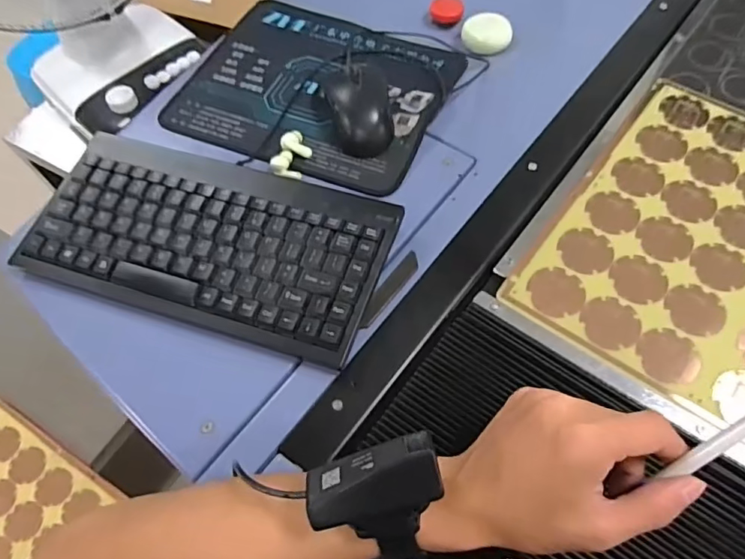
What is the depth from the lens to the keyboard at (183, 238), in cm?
43.2
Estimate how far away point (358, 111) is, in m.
0.471
